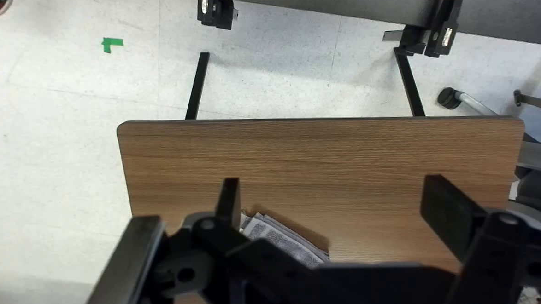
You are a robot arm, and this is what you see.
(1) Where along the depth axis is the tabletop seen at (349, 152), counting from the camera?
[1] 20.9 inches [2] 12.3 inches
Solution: 1
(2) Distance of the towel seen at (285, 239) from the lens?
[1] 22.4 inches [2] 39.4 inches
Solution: 1
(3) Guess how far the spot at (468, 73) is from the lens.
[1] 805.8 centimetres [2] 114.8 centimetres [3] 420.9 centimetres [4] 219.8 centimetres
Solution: 2
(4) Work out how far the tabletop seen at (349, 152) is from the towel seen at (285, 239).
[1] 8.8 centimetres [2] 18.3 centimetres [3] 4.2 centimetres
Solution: 2
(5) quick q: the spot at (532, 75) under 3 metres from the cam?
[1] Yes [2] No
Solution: 1
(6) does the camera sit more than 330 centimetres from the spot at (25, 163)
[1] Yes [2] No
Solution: 2
